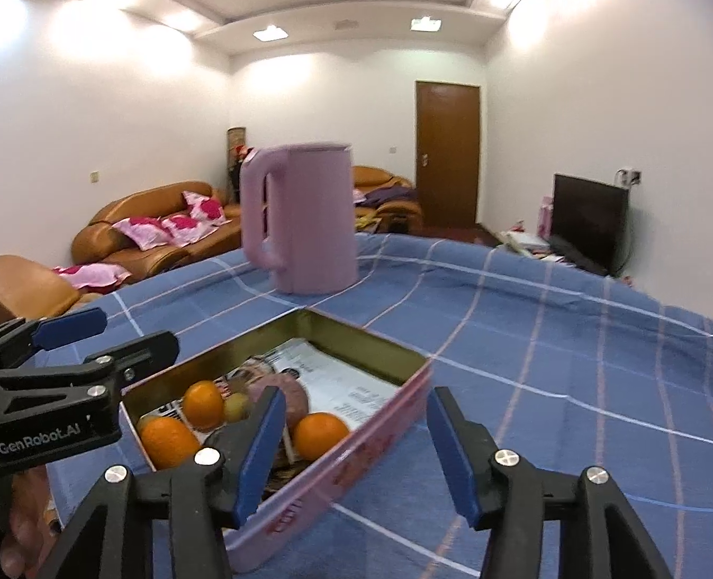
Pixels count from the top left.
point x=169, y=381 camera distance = 22 centimeters
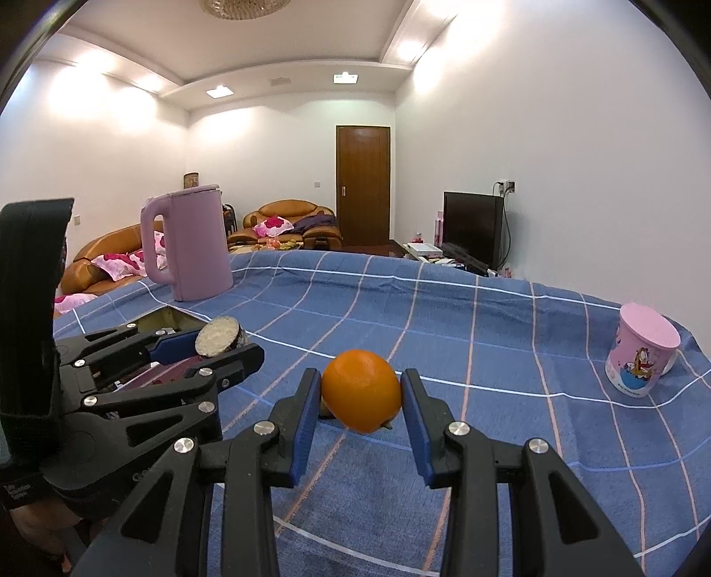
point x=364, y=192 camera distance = 419 centimeters
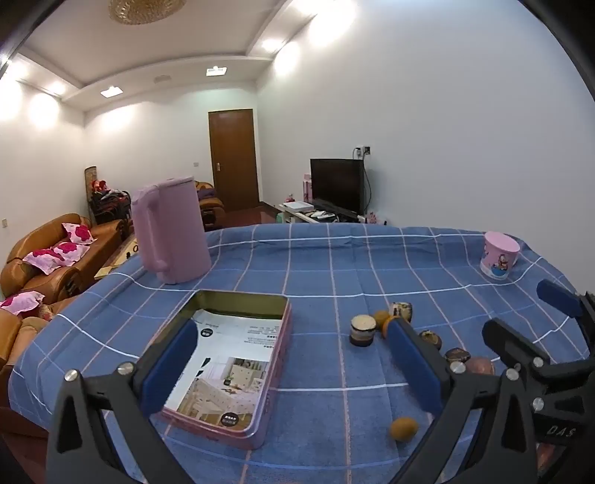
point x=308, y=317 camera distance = 33 centimeters
